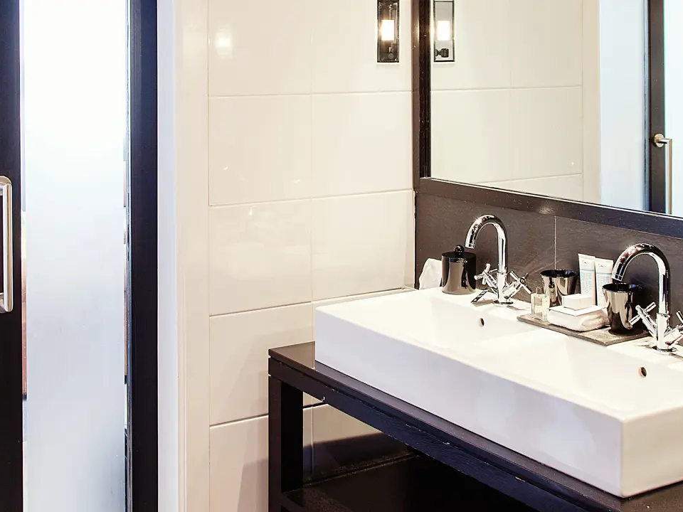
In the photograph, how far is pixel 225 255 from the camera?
7.01 feet

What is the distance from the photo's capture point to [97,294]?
2.18 metres

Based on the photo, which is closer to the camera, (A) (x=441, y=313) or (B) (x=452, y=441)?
(B) (x=452, y=441)

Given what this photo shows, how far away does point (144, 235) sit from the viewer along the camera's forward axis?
2176 millimetres

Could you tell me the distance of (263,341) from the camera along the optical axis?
87.3 inches

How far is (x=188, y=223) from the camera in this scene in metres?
2.08

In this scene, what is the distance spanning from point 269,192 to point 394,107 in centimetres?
40

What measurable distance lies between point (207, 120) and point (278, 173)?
21 cm

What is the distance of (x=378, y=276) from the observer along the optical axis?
238cm

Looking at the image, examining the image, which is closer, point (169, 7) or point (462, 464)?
point (462, 464)

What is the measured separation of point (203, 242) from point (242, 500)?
62 centimetres

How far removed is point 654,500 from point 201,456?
113cm

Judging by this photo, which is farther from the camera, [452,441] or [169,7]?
[169,7]

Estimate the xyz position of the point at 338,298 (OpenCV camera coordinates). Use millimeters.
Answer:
(-8, 102, 2326)

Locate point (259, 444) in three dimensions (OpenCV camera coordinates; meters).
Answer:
(-0.19, 0.44, 2.25)

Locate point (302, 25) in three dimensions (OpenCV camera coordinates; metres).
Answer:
(-0.09, -0.52, 2.18)

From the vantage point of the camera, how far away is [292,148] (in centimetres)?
220

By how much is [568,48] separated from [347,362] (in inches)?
31.2

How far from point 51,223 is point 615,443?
132 cm

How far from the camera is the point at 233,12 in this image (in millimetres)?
2079

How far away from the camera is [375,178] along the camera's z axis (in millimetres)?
2335
